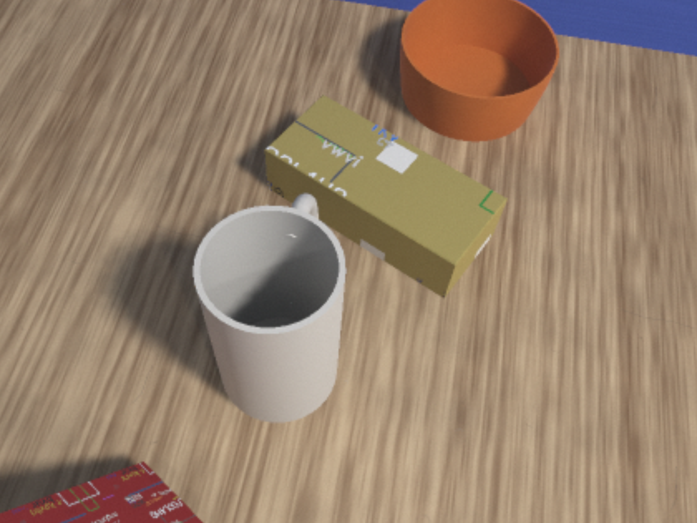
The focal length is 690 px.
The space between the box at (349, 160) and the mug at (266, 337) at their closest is 1.4 inches.
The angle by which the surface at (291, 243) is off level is 90°.
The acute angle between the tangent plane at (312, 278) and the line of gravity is 0°.
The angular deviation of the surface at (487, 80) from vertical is 90°.
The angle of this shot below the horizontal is 57°.
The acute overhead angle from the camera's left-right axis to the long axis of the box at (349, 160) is 36°.
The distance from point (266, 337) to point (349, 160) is 7.1 inches.
